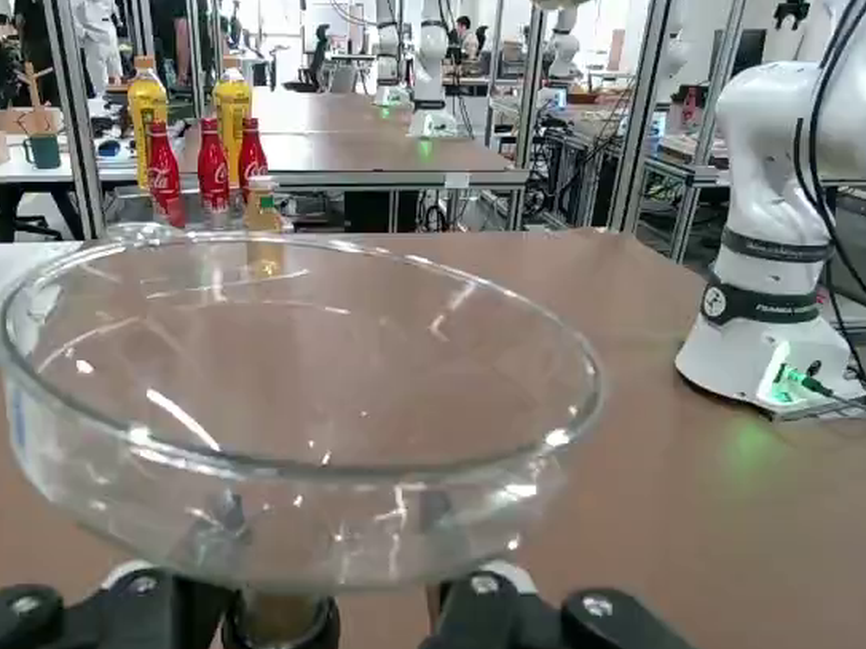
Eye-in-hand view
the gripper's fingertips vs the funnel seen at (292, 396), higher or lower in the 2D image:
lower
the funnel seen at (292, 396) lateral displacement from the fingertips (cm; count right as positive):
-1.6
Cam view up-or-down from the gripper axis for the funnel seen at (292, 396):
up
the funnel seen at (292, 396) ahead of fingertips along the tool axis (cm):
4.3
